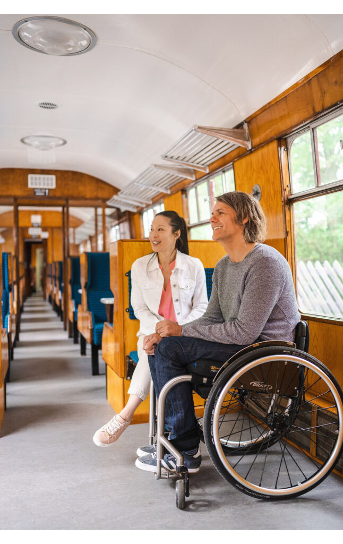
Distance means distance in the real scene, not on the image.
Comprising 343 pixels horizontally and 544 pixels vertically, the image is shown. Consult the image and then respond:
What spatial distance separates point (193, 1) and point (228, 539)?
3024 millimetres

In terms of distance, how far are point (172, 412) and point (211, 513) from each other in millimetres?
455

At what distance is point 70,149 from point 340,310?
5.57m

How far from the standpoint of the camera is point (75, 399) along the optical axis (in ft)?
13.0

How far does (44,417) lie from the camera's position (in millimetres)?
3492

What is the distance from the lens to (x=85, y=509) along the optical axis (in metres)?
2.08

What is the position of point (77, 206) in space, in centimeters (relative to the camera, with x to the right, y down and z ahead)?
(-177, -122, 877)

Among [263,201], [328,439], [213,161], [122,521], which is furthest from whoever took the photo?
[213,161]

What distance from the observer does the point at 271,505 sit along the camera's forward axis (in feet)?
6.88

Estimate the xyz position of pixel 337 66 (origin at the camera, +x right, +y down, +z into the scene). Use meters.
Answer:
(1.04, -1.29, 2.93)

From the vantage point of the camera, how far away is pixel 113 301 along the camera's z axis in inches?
153

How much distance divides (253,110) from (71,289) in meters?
3.99

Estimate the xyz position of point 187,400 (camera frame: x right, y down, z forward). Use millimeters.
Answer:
(76, 601, 2178)

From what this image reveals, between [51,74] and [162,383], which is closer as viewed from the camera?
[162,383]

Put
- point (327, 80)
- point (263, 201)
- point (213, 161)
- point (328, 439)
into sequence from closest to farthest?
point (328, 439) → point (327, 80) → point (263, 201) → point (213, 161)

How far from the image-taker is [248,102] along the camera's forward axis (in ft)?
13.1

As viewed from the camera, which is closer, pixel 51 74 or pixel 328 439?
pixel 328 439

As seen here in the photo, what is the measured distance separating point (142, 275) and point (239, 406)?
134 cm

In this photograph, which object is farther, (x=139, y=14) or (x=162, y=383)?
(x=139, y=14)

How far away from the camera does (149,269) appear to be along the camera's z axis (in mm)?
2977

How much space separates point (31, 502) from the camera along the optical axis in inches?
84.7

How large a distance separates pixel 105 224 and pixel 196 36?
19.0ft

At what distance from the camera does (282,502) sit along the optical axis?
2121 mm
